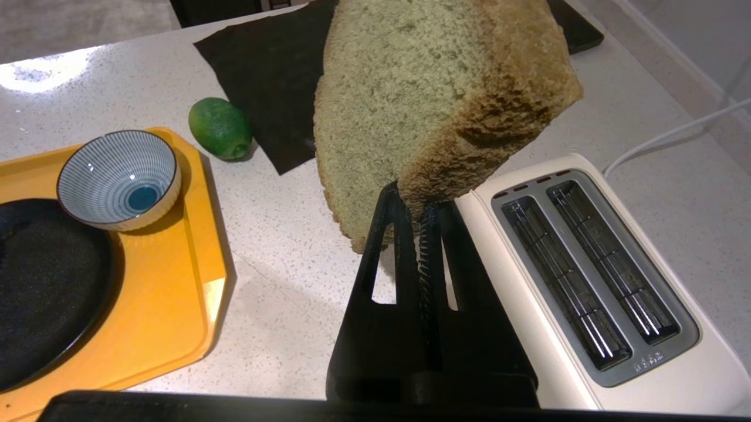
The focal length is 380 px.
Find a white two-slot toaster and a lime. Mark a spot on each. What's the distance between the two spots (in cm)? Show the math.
White two-slot toaster: at (587, 276), depth: about 28.1 cm
Lime: at (218, 127), depth: about 43.4 cm
Difference across the image: about 36.8 cm
Depth difference = 43.4 - 28.1 = 15.3 cm
Total distance = sqrt(difference across the image^2 + depth difference^2) = sqrt(36.8^2 + 15.3^2) = 39.9 cm
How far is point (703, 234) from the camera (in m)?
0.487
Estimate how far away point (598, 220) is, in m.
0.303
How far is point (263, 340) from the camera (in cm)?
37.8
